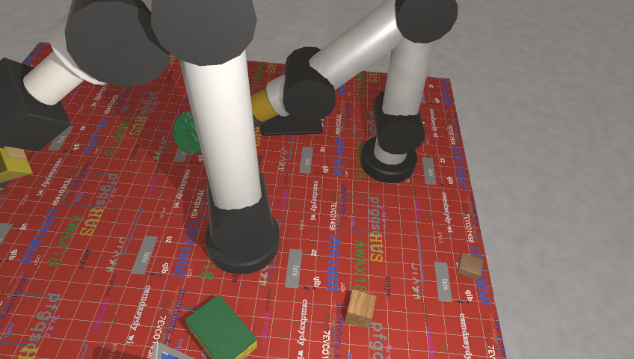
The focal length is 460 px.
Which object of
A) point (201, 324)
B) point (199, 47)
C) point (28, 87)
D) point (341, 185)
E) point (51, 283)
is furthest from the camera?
point (341, 185)

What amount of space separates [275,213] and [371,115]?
14.83 inches

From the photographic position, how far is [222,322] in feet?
2.37

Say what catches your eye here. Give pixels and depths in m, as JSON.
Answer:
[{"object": "block", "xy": [469, 266], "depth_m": 0.831}, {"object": "phone", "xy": [289, 126], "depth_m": 1.066}, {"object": "sponge", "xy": [221, 330], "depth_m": 0.713}, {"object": "cube", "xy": [360, 309], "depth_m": 0.743}]

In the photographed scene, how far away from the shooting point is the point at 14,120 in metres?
0.52

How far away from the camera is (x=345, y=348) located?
29.15 inches

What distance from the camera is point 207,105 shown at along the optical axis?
555mm

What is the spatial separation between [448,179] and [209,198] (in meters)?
0.52

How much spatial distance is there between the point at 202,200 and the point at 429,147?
52.3 centimetres

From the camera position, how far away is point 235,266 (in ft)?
2.60

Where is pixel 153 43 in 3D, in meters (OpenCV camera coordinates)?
(-0.173, -0.145, 0.483)

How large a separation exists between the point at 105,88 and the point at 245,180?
658mm

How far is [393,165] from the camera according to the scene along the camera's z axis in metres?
0.97

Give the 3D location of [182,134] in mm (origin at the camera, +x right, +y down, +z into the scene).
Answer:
(-264, -88, 891)

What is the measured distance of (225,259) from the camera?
0.80 m

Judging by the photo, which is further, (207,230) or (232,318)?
(207,230)

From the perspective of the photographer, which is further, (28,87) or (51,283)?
(51,283)

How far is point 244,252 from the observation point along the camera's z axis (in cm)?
80.7
